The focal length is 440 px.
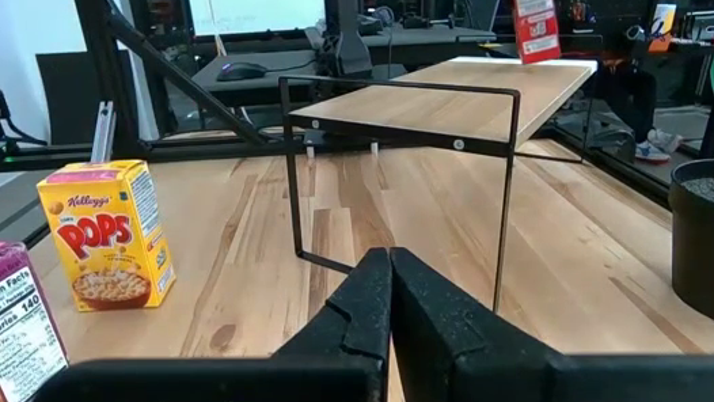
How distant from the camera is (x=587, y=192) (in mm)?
565

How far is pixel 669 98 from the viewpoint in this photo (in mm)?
3784

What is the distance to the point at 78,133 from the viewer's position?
10.411 feet

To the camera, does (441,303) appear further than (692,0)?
No

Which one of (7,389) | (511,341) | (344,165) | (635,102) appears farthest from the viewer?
(635,102)

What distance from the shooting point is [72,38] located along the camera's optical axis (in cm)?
335.6

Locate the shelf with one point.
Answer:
(451,95)

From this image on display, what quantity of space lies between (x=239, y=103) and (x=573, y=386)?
113.5 cm

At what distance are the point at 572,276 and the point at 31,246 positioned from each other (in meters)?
0.572

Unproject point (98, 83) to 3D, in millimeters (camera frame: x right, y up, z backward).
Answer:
(-407, 185, -679)

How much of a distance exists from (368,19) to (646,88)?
2.664 meters

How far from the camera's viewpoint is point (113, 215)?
344 mm

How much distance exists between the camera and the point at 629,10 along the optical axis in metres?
2.140

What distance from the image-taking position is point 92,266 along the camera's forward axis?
1.185ft

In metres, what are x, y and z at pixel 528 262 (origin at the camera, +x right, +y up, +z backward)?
(0.164, -0.059, -0.426)

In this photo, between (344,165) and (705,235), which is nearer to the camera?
(705,235)

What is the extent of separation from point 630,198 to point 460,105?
1.000ft

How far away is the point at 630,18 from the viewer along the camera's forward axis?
2157 millimetres
